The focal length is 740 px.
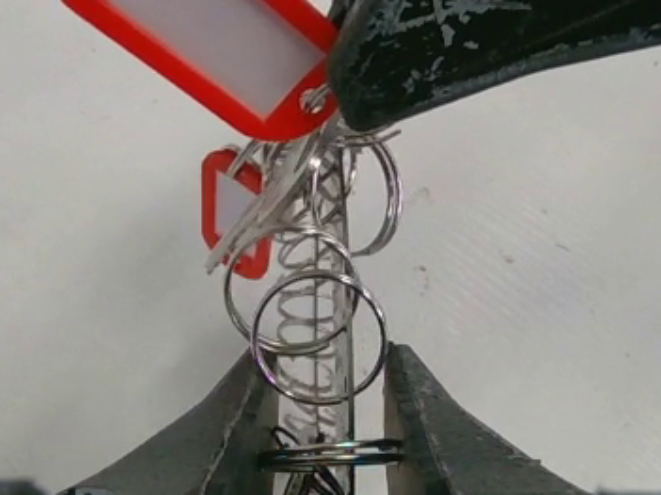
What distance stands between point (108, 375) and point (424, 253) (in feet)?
0.475

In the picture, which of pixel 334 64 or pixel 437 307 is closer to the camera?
pixel 334 64

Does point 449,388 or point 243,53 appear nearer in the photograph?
point 243,53

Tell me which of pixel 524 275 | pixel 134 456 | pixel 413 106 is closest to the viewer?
pixel 134 456

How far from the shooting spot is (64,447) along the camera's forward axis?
0.261m

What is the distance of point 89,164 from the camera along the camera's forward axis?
1.059 ft

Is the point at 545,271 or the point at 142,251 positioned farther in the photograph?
the point at 545,271

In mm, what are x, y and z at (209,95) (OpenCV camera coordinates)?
(-18, -23, 111)

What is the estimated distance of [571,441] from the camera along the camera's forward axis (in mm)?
298

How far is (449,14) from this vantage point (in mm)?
101

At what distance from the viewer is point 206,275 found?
12.04 inches

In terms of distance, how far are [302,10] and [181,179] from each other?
231 millimetres

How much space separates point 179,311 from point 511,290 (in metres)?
0.145

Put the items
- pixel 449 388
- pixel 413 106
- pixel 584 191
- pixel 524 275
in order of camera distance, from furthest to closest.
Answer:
1. pixel 584 191
2. pixel 524 275
3. pixel 449 388
4. pixel 413 106

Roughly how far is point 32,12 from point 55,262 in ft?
0.461

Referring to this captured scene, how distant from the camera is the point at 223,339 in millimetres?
293

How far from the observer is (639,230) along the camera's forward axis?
14.25 inches

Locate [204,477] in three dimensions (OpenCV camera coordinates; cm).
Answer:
(-1.4, 2.6, 8.1)

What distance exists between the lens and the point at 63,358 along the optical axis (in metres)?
0.277

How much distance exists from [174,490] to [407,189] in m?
0.283

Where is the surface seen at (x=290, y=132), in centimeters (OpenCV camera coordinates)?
(-0.6, -1.8, 11.6)

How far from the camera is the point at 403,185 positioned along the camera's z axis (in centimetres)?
34.9

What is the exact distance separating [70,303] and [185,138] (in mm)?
95
